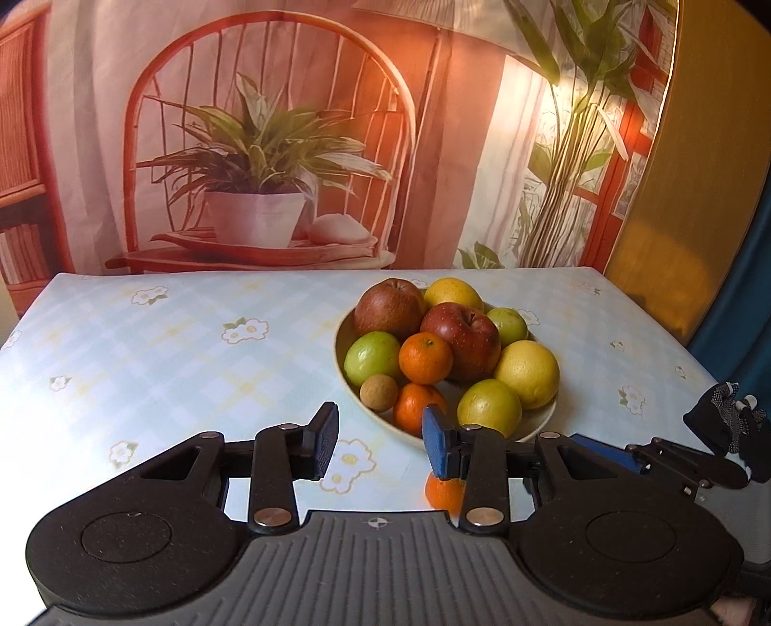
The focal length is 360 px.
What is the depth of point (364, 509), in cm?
20.7
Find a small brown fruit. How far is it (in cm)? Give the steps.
Pixel: (378, 394)
Endpoints: (370, 408), (388, 375)
Apparent size = √((388 − 370)² + (408 − 375)²) = 38 px
Physical size ≈ 2.5 cm
Distance from the camera = focal length × physical size ÷ apparent size = 360 × 2.5 ÷ 38 = 23.7 cm
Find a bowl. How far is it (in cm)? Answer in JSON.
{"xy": [534, 420], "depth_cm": 25.8}
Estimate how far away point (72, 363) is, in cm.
24.8
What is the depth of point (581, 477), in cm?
7.8
